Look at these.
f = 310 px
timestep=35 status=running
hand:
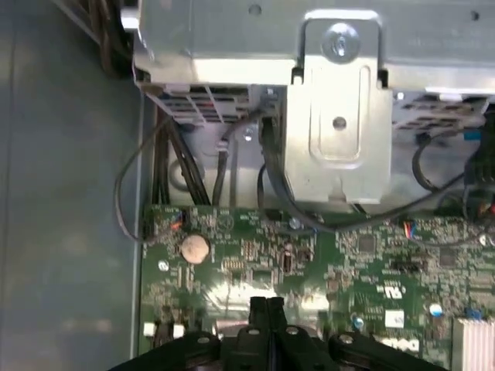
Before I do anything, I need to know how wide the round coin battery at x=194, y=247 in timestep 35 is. Just about 2.0 cm.
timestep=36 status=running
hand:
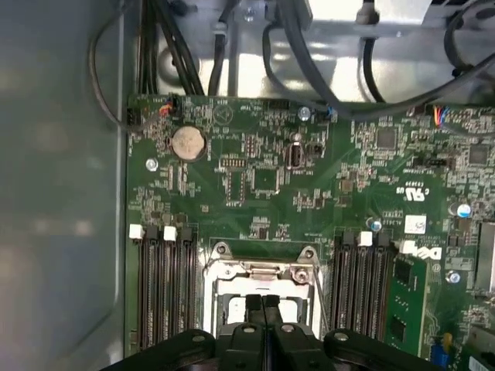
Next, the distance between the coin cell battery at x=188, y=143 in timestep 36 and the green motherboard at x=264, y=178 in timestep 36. Looks like 5.2 cm.
